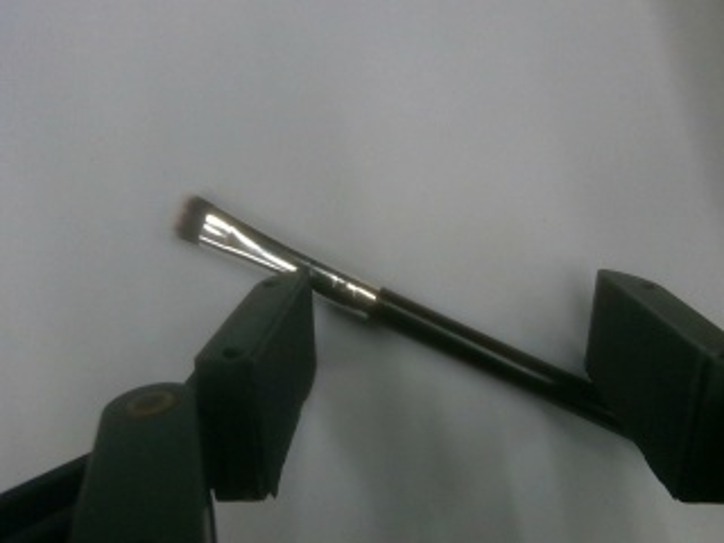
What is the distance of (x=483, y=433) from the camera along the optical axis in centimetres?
10.7

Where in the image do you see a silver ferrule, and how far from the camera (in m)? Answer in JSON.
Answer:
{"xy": [351, 290], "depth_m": 0.112}

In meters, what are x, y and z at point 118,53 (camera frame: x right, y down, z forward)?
(-0.059, -0.054, 0.125)

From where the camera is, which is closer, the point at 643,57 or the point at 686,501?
the point at 686,501

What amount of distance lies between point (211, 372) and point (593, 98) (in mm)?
105

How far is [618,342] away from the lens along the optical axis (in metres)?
0.080

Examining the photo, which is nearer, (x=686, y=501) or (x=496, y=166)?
(x=686, y=501)

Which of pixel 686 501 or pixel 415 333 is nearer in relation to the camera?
pixel 686 501

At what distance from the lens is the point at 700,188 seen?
0.356 feet

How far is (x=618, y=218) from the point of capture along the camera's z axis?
110 millimetres

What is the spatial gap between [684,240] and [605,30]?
0.180 ft

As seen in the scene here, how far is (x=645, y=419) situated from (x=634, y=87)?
0.082 meters

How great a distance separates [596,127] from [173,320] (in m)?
0.109

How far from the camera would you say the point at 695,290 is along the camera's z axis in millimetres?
106

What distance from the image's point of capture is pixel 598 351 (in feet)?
0.290

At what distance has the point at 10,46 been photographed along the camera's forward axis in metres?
0.128

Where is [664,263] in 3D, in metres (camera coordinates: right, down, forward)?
(0.070, -0.002, 0.107)

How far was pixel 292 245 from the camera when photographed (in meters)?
0.116
